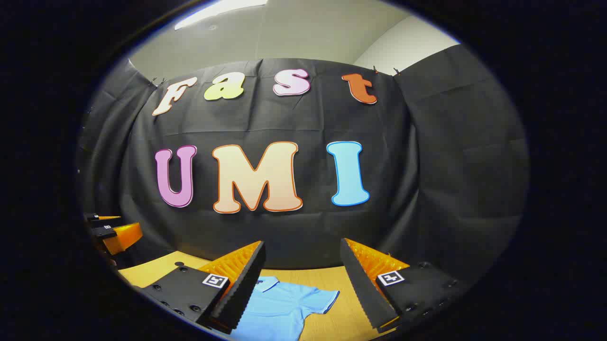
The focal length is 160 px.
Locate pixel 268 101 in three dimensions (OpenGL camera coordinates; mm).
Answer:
(-174, 409, -655)

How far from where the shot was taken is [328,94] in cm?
70.3

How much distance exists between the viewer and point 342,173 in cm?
59.9

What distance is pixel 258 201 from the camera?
0.532 metres

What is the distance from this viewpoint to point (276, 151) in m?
0.581

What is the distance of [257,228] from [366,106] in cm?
86.8

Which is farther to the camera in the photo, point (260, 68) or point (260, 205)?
point (260, 68)

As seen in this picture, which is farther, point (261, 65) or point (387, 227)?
point (261, 65)

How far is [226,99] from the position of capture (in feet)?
2.026

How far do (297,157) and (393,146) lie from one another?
50.5 centimetres

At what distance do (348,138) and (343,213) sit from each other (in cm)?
37.5

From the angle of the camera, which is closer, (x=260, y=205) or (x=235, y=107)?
(x=260, y=205)

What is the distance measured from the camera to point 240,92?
25.24 inches

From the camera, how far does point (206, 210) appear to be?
0.512 metres

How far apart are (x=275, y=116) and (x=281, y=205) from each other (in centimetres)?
43.6

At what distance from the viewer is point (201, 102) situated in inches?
22.58

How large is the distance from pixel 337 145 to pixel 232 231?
0.597 meters

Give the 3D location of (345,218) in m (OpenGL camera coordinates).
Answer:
(0.166, -0.200, -0.568)

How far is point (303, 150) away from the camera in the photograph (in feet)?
1.988

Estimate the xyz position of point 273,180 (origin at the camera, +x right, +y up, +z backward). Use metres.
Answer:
(-0.111, -0.026, -0.552)

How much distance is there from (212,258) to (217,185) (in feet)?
1.349
